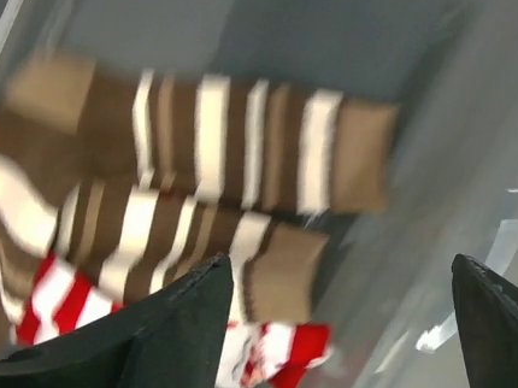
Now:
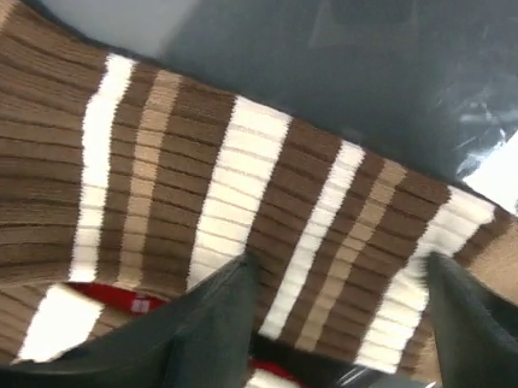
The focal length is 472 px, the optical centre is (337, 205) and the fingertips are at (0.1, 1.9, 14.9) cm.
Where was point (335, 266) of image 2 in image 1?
[272, 156]
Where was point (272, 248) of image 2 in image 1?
[237, 153]
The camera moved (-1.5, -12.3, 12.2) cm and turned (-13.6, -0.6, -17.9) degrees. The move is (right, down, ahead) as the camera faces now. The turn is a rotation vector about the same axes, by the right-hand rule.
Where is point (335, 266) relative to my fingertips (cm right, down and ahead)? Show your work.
In image 1: (272, 156)
Lens distortion: small
Corrected for the turn = (272, 156) rotated by (13.6, 0.6, 17.9) degrees = (311, 21)
Disparity in y = 21 − 266 = -245 px
Pixels from centre = 21 − 205 = -184 px
Depth = (focal length × move down − pixels from centre × move ahead) ÷ disparity = (472 × (-12.3) − (-184) × 12.2) ÷ (-245) = (-5805.6 − (-2244.8)) ÷ (-245) = -3560.8 ÷ (-245) = 14.5 cm
Right of the camera = (x − centre x) × depth ÷ focal length = (335 − 337) × 14.5 ÷ 472 = -0.1 cm
Down from the camera = (y − centre y) × depth ÷ focal length = (266 − 205) × 14.5 ÷ 472 = 1.9 cm
Offset = (right, down, depth) − fingertips = (-0.1, 1.9, 14.5) − (0.1, 1.9, 14.9) = (-0.2, 0.0, -0.4) cm
Would closing now pinch that exact spot? yes
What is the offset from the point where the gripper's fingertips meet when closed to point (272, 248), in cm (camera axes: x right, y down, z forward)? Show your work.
In image 1: (237, 153)
Lens distortion: small
Corrected for the turn = (237, 153) rotated by (13.6, 0.6, 17.9) degrees = (276, 6)
Disparity in y = 6 − 248 = -242 px
Pixels from centre = 6 − 205 = -199 px
Depth = (focal length × move down − pixels from centre × move ahead) ÷ disparity = (472 × (-12.3) − (-199) × 12.2) ÷ (-242) = (-5805.6 − (-2427.8)) ÷ (-242) = -3377.8 ÷ (-242) = 14.0 cm
Right of the camera = (x − centre x) × depth ÷ focal length = (272 − 337) × 14.0 ÷ 472 = -1.9 cm
Down from the camera = (y − centre y) × depth ÷ focal length = (248 − 205) × 14.0 ÷ 472 = 1.3 cm
Offset = (right, down, depth) − fingertips = (-1.9, 1.3, 14.0) − (0.1, 1.9, 14.9) = (-2.0, -0.6, -0.9) cm
Would closing now pinch that exact spot? maybe
